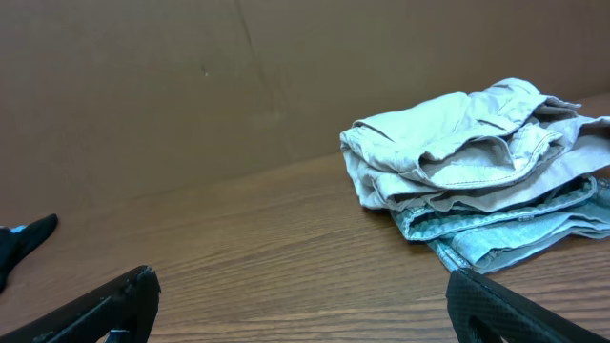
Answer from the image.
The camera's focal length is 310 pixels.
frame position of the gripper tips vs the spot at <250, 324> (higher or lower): higher
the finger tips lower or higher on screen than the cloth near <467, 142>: lower
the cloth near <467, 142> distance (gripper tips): 30.5 centimetres
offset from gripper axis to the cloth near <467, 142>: 17.7 centimetres to the right, 4.0 centimetres down
